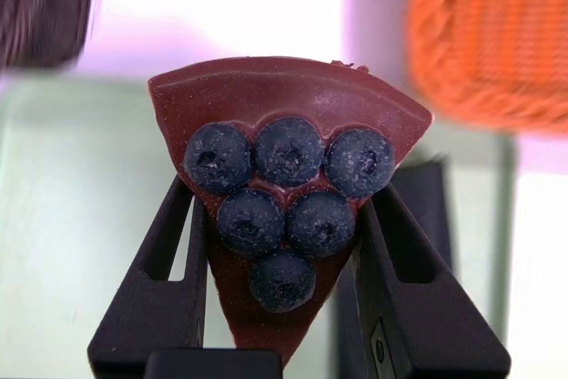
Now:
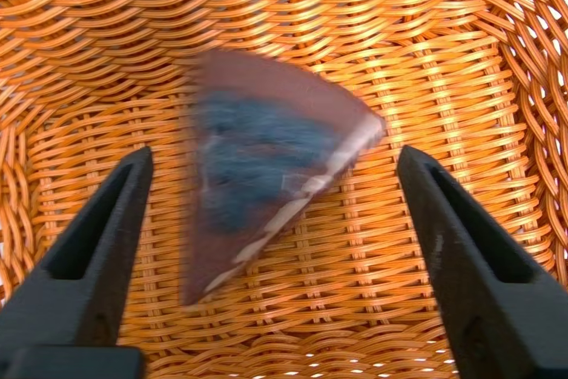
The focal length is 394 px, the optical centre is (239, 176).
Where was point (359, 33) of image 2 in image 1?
out of view
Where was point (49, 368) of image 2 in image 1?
on the gripper
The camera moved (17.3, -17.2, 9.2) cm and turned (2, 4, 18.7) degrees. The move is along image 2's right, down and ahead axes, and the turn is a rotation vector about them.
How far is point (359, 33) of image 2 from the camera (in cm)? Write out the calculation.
In image 1: out of view, so can't triangulate
Depth by eye ≈ 18.2 cm
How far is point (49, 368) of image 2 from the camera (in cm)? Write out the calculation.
In image 1: it moves with the camera, so can't triangulate
Depth by eye ≈ 5.7 cm
